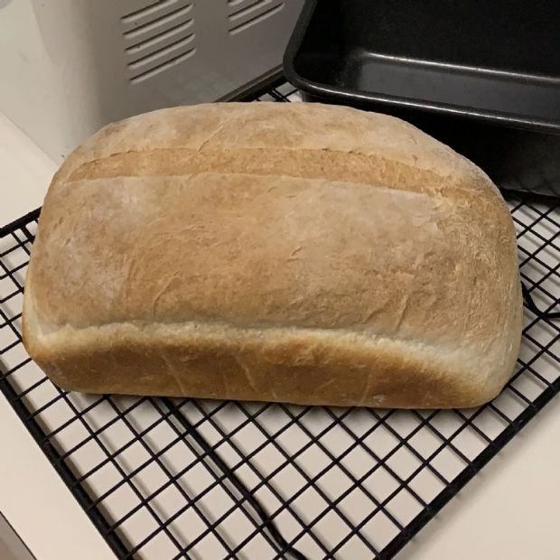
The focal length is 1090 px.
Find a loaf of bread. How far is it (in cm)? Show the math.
Position in the image: (273, 262)
Opposite edges: (34, 251), (518, 276)
Apparent span = √((518 − 34)² + (276 − 251)²) = 485 px
Actual span ≈ 23.0 cm
Distance from the camera = focal length × actual span / apparent span = 1090 × 23.0 / 485 = 51.7 cm
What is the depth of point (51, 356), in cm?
52.5
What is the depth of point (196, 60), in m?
0.642
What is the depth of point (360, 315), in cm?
50.3
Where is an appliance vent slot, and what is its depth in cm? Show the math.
Position in the image: (163, 67)
Opposite edges: (131, 82), (195, 50)
Apparent span = √((195 − 131)² + (82 − 50)²) = 72 px
Actual span ≈ 4.1 cm
Distance from the camera = focal length × actual span / apparent span = 1090 × 4.1 / 72 = 62.1 cm
